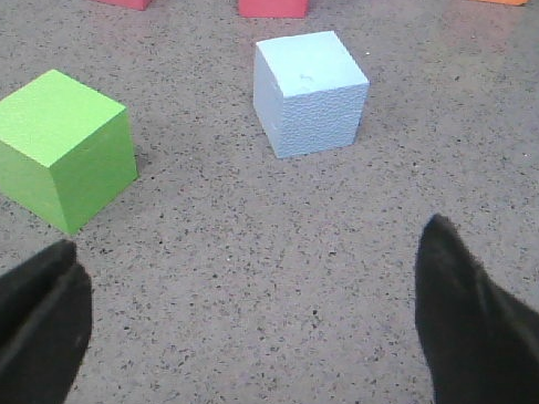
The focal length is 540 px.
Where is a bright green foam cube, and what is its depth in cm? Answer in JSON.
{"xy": [55, 138], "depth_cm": 29.7}
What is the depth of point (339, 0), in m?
0.54
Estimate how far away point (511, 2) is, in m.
0.55
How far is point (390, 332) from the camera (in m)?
0.30
